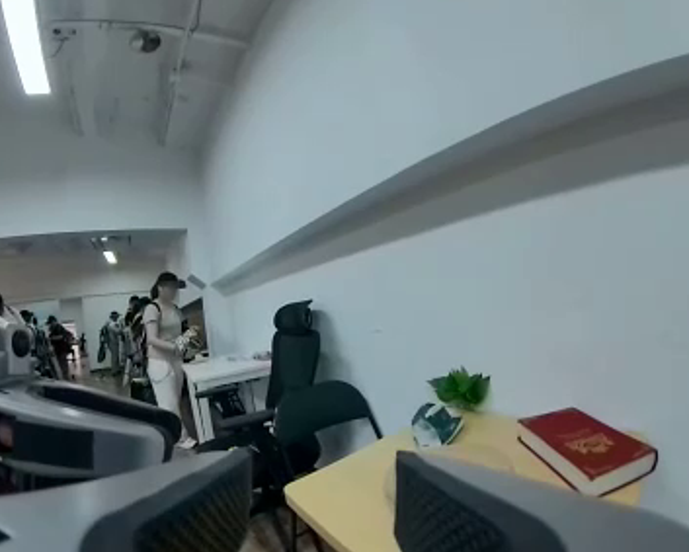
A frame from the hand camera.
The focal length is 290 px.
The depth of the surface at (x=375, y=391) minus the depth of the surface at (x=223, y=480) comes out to 1.15 meters.
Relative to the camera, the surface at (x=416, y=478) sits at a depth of 0.08 meters.
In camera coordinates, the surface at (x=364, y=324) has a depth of 1.28 meters.
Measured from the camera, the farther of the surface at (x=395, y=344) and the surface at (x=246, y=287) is the surface at (x=246, y=287).
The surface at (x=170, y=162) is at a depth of 2.99 meters.
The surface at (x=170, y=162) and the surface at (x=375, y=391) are 3.30 meters apart.
